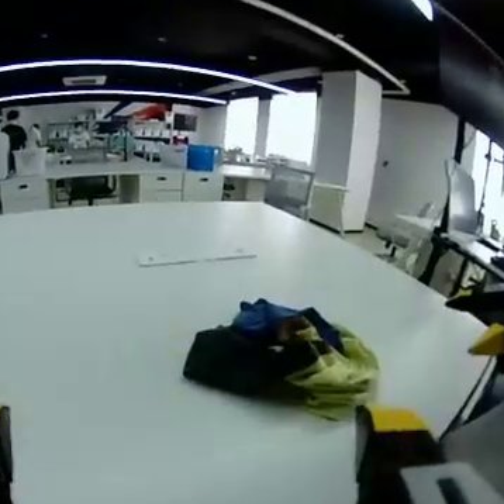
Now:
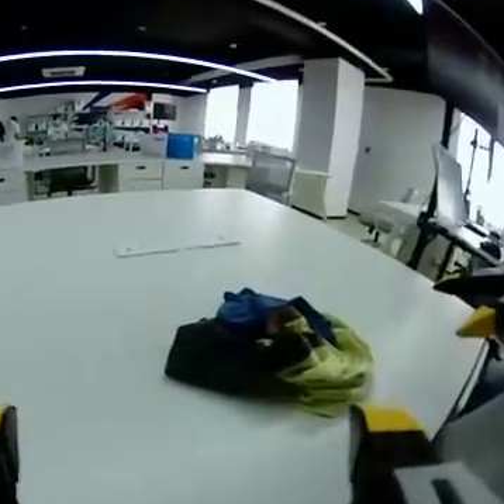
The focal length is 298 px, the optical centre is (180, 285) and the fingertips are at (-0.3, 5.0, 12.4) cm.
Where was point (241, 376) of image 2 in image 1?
[255, 379]
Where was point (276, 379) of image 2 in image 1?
[286, 382]
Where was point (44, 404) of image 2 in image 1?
[52, 405]
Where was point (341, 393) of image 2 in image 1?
[346, 397]
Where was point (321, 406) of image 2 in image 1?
[327, 409]
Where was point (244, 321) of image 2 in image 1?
[258, 329]
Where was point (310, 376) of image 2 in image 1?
[317, 380]
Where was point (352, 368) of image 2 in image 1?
[358, 374]
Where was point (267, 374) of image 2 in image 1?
[278, 378]
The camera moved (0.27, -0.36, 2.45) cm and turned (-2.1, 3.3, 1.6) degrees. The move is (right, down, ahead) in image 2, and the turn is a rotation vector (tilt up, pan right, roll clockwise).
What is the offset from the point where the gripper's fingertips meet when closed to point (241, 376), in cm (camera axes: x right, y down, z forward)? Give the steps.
Same point in image 1: (255, 379)
Lens distortion: too large to triangulate
Depth: about 30.3 cm
Right of the camera: about 6.6 cm
Down from the camera: about 9.7 cm
Offset = (right, down, depth) - fingertips = (6.6, 9.7, 30.3) - (-0.3, 5.0, 12.4) = (6.9, 4.7, 17.9) cm
Is that point where the fingertips would close? no
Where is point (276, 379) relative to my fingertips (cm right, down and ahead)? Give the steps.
Same point in image 1: (286, 382)
Lens distortion: too large to triangulate
Depth: about 31.0 cm
Right of the camera: about 10.8 cm
Down from the camera: about 10.5 cm
Offset = (right, down, depth) - fingertips = (10.8, 10.5, 31.0) - (-0.3, 5.0, 12.4) = (11.1, 5.5, 18.6) cm
Is that point where the fingertips would close? no
